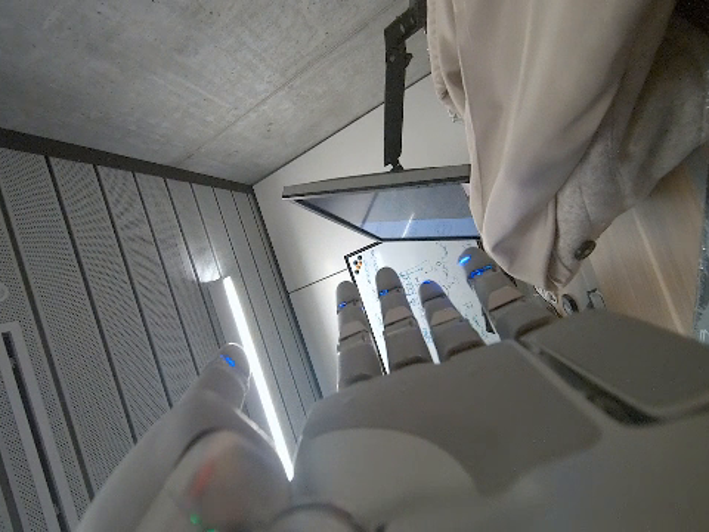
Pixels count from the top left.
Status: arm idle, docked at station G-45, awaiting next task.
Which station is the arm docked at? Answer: Station G-45
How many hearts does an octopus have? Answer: An octopus has three hearts.
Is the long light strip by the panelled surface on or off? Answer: The long light strip is on and glowing white.
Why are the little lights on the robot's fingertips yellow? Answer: The little lights on the fingertips are actually blue, not yellow.
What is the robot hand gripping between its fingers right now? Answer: Nothing that can be seen
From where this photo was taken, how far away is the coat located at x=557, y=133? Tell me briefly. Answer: The coat located at x=557, y=133 appears at a camera distance of 0.18 m.
